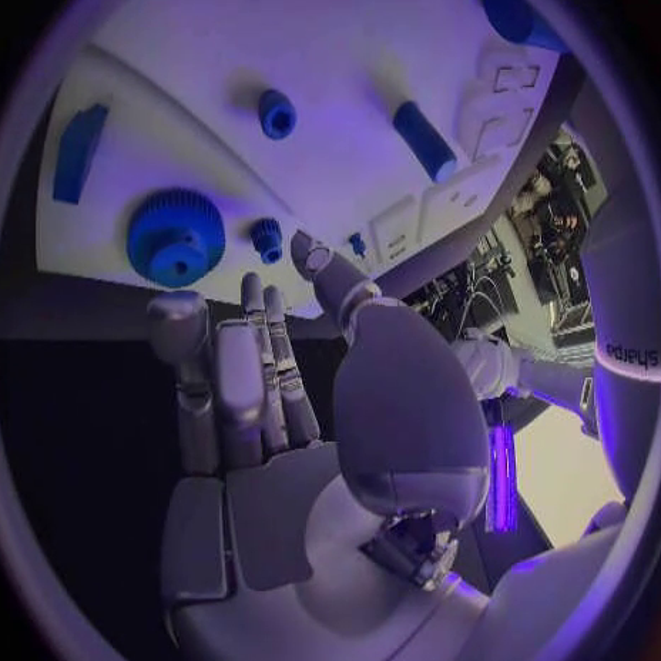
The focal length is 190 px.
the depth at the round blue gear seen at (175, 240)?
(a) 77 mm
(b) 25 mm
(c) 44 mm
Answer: a
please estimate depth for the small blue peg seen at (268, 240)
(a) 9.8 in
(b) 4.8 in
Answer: b
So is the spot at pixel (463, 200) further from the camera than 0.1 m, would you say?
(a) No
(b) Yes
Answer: b
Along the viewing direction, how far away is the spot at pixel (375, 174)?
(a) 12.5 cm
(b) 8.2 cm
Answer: a
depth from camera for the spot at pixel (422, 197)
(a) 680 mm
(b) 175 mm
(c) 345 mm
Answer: b
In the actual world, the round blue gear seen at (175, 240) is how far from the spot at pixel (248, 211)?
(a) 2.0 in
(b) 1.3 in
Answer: a
